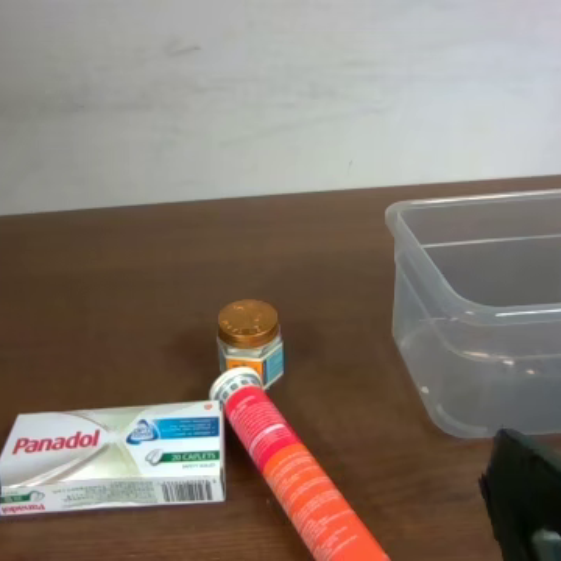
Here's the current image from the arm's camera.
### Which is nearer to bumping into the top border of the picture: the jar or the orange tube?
The jar

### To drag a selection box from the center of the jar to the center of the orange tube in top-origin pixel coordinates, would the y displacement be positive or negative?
Positive

